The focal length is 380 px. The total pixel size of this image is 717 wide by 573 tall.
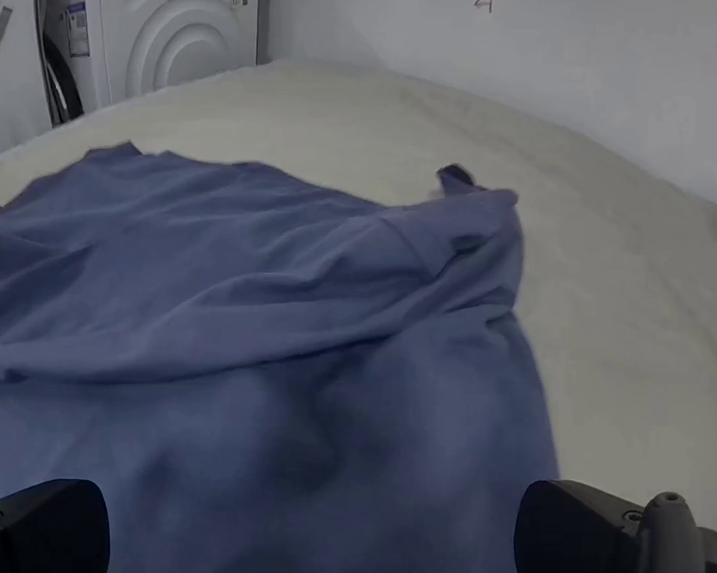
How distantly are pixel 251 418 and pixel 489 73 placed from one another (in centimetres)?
104.3

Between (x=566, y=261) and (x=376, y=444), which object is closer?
(x=376, y=444)

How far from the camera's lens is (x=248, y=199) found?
0.27 meters

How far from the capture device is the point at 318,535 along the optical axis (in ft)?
0.37

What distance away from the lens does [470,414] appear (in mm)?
153

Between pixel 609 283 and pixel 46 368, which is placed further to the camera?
pixel 609 283

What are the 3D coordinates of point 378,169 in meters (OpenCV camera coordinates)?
(0.020, -0.110, 0.346)

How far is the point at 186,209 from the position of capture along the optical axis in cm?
25.0

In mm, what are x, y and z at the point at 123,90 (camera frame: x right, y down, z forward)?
(-452, -400, 592)

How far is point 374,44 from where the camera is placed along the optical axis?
94.8cm

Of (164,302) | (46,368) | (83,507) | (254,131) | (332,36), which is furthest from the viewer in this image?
(332,36)

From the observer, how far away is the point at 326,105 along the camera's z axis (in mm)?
504

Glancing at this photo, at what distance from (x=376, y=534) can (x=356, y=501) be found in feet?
0.05

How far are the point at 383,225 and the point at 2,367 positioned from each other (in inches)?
7.99

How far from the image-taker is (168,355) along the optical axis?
0.14 meters

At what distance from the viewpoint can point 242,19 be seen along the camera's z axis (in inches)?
32.49

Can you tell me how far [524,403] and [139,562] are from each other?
17.3 centimetres

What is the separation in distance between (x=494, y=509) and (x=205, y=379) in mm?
129

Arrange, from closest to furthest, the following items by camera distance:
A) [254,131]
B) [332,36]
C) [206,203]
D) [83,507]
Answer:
[83,507] → [206,203] → [254,131] → [332,36]

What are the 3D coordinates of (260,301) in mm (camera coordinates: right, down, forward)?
(-44, 7, 169)

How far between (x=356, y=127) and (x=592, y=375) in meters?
0.37

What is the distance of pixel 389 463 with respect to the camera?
136 mm
